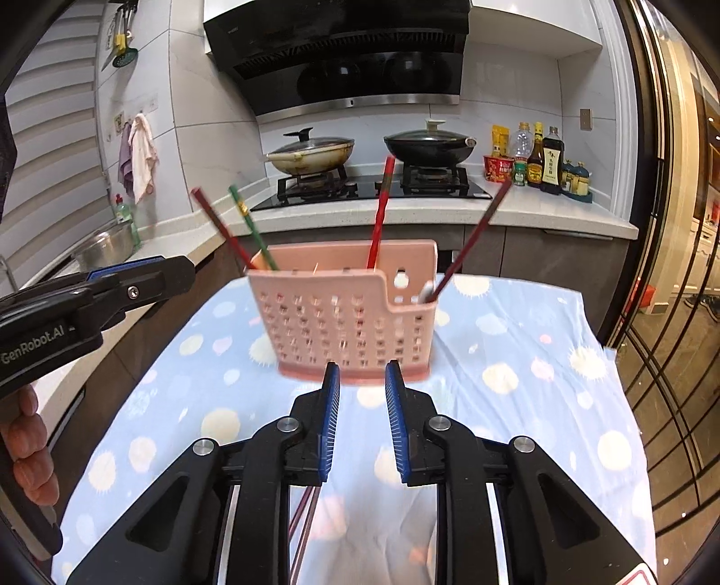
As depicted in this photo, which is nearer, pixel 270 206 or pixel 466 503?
pixel 466 503

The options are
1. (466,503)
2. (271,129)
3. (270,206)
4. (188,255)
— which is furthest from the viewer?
(271,129)

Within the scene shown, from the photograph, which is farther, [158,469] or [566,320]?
[566,320]

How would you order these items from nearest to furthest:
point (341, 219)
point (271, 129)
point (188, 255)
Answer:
point (188, 255) < point (341, 219) < point (271, 129)

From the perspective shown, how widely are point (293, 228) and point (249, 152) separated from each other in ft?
2.083

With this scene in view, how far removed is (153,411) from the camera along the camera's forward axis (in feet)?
0.908

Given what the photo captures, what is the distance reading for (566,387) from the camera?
10.32 inches

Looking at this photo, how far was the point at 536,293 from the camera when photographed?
1.349 feet

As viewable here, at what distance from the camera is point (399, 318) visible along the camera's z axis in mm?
266

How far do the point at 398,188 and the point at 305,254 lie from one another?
25.80 inches

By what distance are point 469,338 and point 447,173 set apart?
2.385ft

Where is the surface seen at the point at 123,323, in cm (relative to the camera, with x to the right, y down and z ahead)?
(-46.0, 3.9, 39.1)

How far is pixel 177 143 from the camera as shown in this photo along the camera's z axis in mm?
618

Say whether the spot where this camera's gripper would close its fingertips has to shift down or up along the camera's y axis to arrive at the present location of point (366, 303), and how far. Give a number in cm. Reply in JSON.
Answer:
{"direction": "up", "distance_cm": 3.6}

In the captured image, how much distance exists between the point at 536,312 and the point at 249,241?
0.765 meters

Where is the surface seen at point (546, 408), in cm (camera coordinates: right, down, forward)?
(20.7, 11.8, 24.7)

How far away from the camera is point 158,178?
685 millimetres

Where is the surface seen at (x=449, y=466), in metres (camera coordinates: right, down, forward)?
(0.023, 0.042, 0.061)

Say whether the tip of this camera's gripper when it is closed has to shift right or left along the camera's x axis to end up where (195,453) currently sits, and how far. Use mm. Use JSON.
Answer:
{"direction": "left", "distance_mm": 48}

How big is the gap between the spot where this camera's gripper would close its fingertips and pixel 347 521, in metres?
0.159

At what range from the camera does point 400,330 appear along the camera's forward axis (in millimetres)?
276

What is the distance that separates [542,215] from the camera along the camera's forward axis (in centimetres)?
60.9

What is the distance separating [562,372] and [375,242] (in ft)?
0.935

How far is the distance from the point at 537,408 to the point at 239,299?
0.499 meters

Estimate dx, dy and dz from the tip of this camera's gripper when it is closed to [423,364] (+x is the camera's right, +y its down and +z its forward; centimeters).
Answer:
(6.8, 3.3, 17.4)

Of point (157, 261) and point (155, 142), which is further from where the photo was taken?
point (155, 142)

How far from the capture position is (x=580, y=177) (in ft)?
2.375
